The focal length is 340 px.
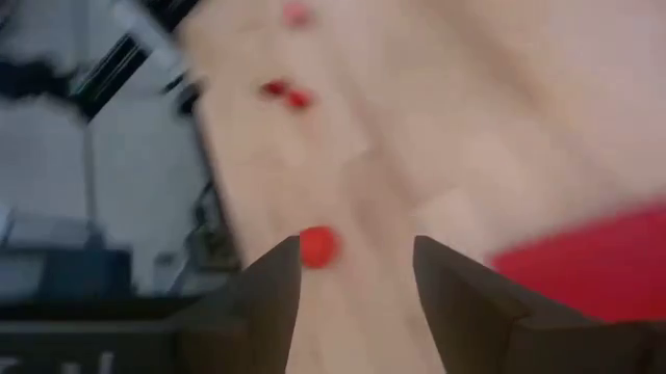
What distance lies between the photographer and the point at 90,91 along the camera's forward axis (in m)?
0.648

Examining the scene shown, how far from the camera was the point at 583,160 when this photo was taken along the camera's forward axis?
0.801ft

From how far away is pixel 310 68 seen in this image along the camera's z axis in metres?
0.399

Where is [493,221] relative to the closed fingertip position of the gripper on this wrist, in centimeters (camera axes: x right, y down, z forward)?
(11.9, 0.7, 15.7)

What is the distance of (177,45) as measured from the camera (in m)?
0.563

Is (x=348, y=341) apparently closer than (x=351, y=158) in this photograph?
Yes

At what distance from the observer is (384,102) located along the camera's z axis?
33.9 centimetres

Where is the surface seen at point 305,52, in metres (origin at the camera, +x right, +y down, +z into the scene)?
(-0.030, -0.167, 0.408)

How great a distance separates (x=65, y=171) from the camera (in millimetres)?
2525

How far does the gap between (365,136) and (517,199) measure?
15.0 centimetres

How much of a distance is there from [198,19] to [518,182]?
53.5 centimetres

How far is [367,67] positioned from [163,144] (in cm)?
185.7

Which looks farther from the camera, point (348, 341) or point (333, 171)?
point (333, 171)

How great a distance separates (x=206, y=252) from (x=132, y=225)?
1849 millimetres

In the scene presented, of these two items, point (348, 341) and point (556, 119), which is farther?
point (348, 341)

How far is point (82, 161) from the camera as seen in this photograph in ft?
7.903

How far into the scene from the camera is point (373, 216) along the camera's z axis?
31.9 centimetres

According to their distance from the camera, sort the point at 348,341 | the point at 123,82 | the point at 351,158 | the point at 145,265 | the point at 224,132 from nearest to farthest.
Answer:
the point at 348,341 → the point at 351,158 → the point at 224,132 → the point at 123,82 → the point at 145,265

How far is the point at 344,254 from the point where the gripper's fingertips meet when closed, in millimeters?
221

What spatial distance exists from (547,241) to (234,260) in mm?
300

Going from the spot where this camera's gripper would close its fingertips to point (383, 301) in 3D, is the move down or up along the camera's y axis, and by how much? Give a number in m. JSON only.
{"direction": "down", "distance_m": 0.080}

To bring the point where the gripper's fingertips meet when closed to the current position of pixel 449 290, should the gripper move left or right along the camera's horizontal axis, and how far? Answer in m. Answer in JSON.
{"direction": "right", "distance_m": 0.018}

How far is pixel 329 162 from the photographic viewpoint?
357mm

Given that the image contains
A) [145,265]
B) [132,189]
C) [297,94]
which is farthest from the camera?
[132,189]

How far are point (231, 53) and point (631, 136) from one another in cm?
45.9

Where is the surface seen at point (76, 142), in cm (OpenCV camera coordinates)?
(-192.7, -35.8, 253.9)

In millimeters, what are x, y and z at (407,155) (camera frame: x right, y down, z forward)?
(72, -32, 314)
